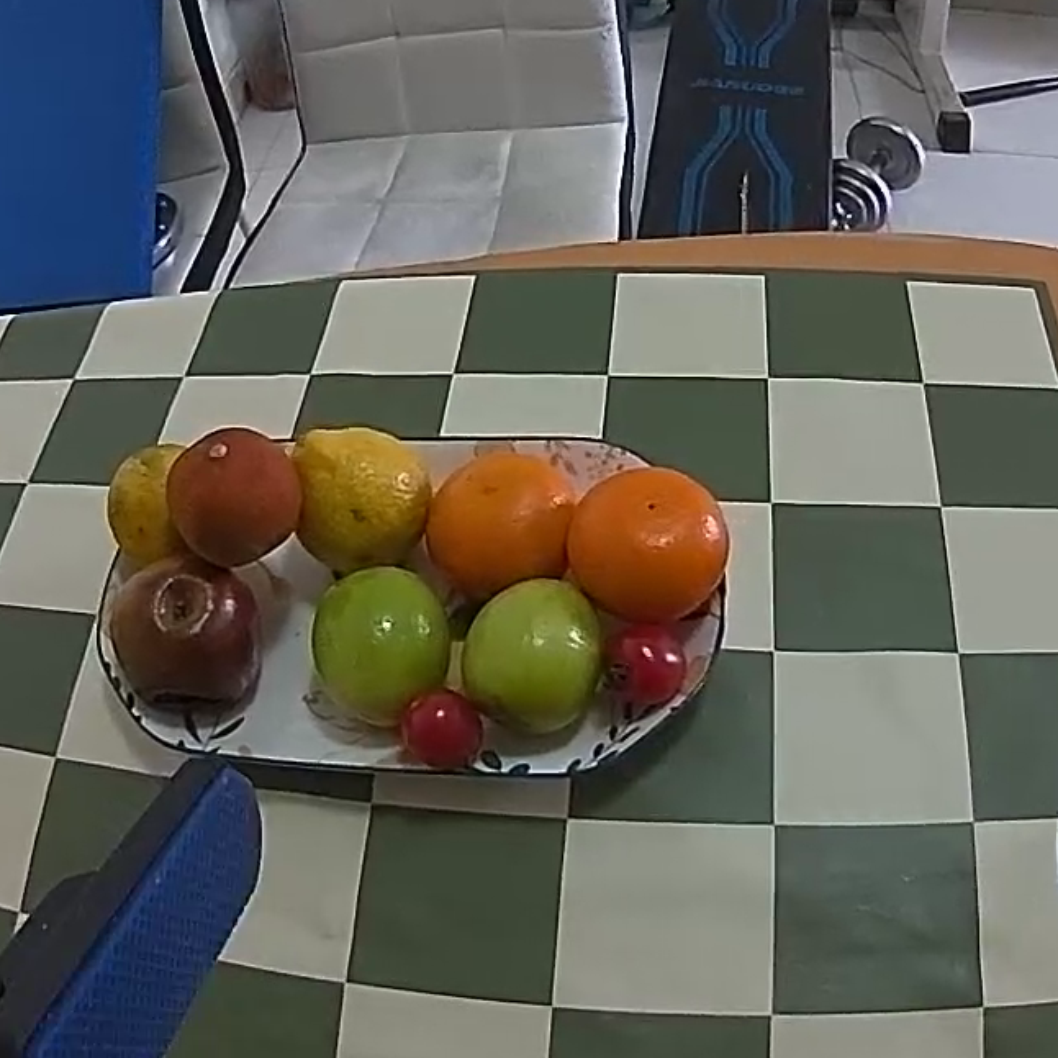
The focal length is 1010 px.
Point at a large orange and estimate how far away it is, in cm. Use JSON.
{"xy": [649, 536], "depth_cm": 38.1}
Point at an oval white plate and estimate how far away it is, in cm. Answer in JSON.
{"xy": [285, 721], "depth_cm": 39.5}
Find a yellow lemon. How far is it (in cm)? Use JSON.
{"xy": [367, 492], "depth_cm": 39.8}
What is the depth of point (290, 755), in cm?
37.2
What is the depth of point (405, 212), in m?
1.066
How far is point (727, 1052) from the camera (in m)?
0.326
